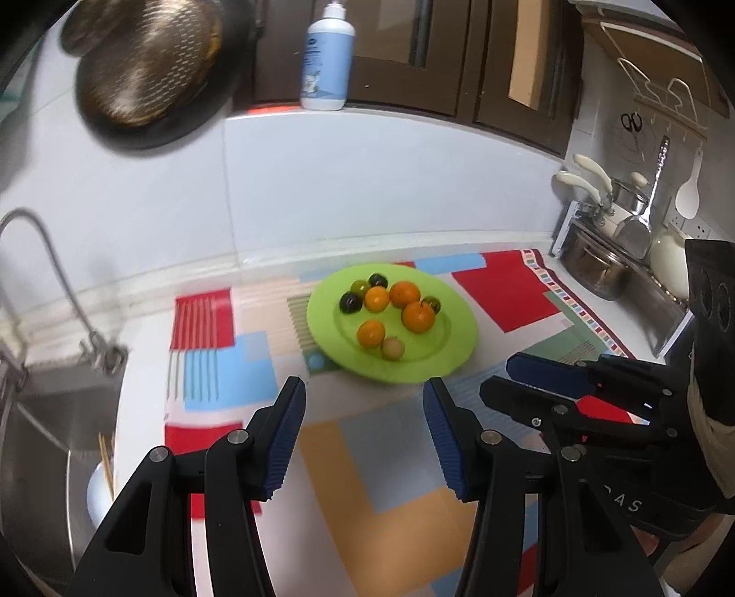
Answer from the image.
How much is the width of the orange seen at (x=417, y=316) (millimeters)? 41 mm.
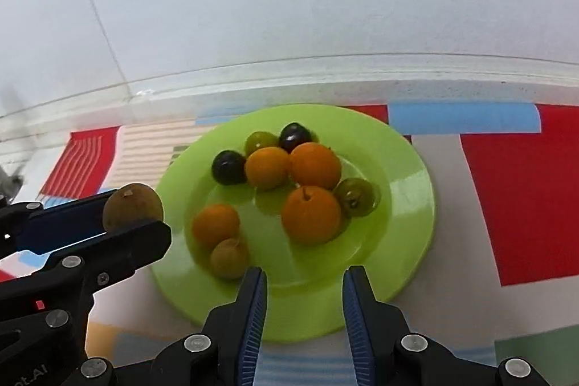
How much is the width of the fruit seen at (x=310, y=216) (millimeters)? 40 mm.
